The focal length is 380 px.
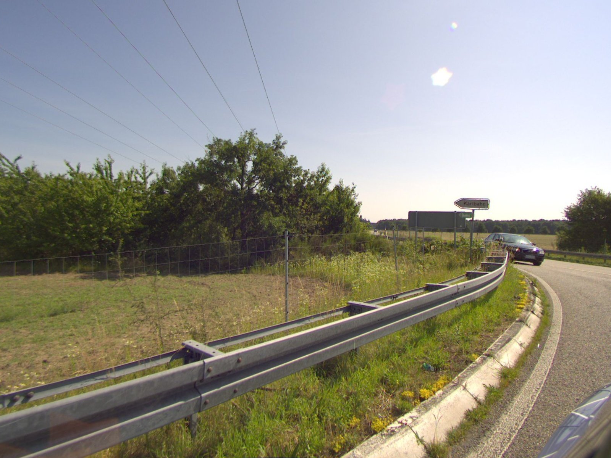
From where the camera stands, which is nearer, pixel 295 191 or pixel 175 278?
pixel 175 278

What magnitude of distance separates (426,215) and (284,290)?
28.4 ft

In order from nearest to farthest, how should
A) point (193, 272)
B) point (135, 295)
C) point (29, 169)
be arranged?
point (135, 295), point (193, 272), point (29, 169)

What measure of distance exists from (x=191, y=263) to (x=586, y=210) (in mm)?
41462

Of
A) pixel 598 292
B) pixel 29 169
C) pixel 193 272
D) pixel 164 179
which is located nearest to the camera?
pixel 598 292

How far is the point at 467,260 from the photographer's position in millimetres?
15907

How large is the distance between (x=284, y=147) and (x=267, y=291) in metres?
11.9

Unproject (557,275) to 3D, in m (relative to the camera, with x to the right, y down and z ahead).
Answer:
(8.02, 1.42, 12.72)

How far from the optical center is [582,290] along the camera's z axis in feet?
31.1

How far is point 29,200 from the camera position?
20800 mm

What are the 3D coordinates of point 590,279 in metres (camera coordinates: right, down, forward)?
(8.48, 1.45, 11.98)

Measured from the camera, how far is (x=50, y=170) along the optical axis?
22.8 meters

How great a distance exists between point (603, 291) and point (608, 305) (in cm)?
229

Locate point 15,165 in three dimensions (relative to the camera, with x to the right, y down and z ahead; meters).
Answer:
(-16.06, -3.38, 19.93)

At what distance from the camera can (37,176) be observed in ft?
64.4

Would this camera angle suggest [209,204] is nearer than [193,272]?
No

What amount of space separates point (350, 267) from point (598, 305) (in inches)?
373

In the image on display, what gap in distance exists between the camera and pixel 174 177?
23.8m

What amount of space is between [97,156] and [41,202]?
355cm

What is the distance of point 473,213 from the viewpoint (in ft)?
52.5

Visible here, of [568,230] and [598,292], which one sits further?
[568,230]

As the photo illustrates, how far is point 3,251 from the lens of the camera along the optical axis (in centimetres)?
2111

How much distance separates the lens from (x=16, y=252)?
63.7 ft
